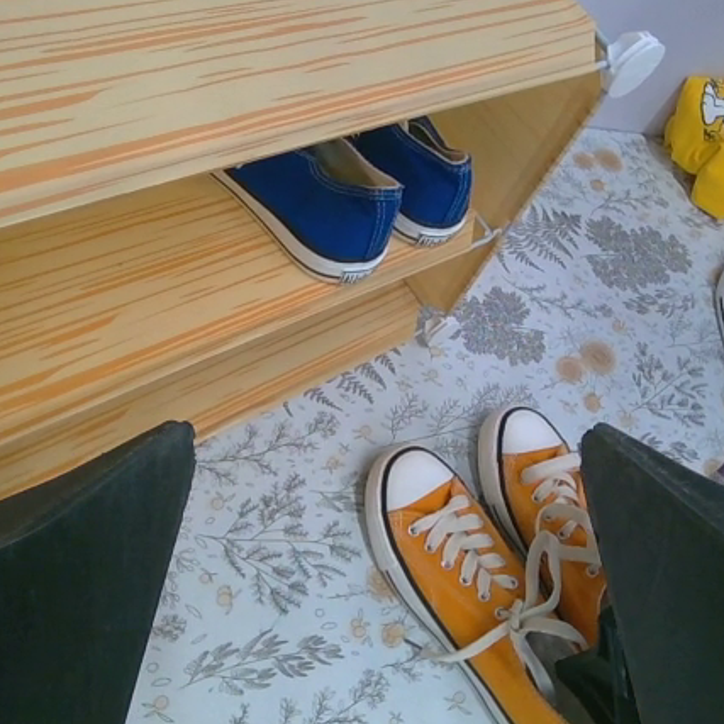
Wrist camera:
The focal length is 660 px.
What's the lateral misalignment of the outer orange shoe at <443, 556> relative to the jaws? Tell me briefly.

Close to 3.5 cm to the right.

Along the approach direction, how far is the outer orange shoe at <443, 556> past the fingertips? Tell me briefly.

11.3 cm from the fingertips.

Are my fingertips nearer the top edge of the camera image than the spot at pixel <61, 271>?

No.

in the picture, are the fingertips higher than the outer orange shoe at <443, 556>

Yes.

